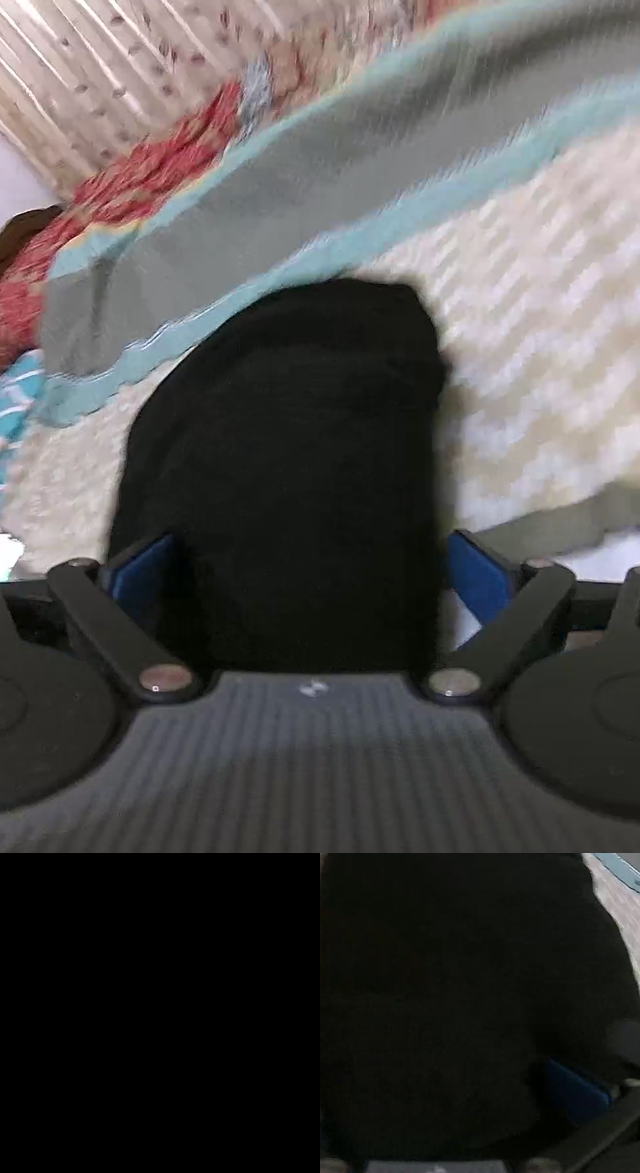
### Between the surface at (342,855) and the surface at (636,904), which is further from where the shot was taken?
[A] the surface at (342,855)
[B] the surface at (636,904)
B

### The surface at (636,887) — depth?
[A] 55.5 centimetres
[B] 95.1 centimetres
A

### Compare the depth of the surface at (599,853) and the surface at (628,862). Which is farther?
[A] the surface at (599,853)
[B] the surface at (628,862)
B

### Distance of the surface at (601,1128) from the lens?
[A] 7.9 centimetres
[B] 4.6 centimetres
A

### Estimate how far from the lens the surface at (624,1109) is.
[A] 13.9 centimetres
[B] 8.7 centimetres
B

